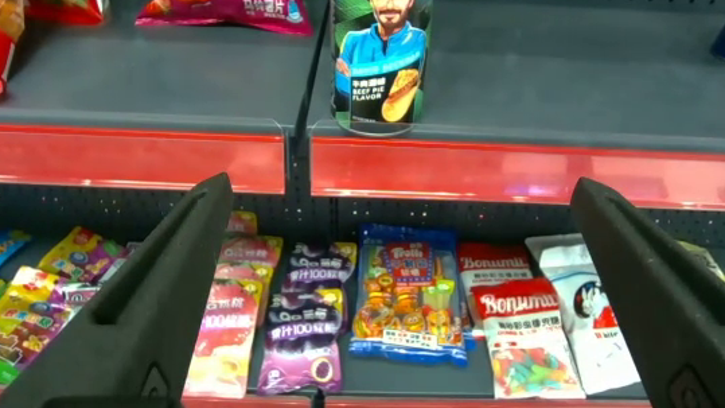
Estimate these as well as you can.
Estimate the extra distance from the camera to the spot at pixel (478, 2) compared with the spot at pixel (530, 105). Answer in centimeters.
The spot at pixel (478, 2) is 18.9 cm farther back.
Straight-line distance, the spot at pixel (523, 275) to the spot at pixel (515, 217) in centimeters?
Approximately 12.3 cm.
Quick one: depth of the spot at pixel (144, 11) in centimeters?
Close to 43.8 cm.
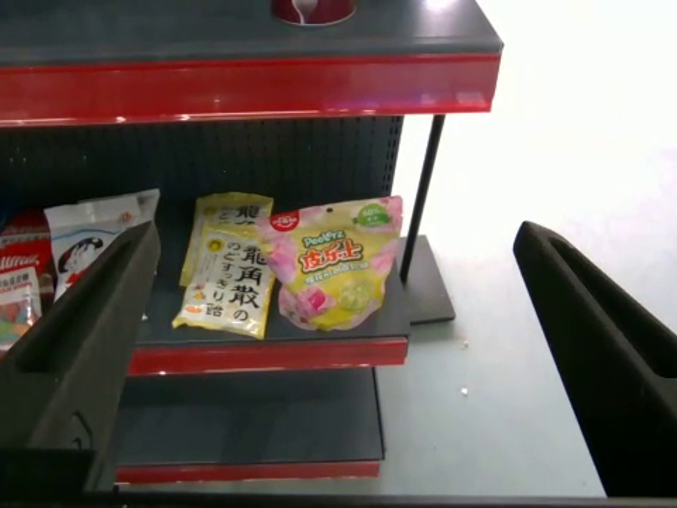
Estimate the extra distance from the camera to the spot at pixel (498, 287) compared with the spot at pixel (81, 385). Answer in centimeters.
The spot at pixel (498, 287) is 132.9 cm farther back.
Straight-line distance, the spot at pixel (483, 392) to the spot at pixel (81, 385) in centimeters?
Approximately 123.5 cm.
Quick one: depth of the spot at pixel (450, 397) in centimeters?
Close to 118.2 cm.
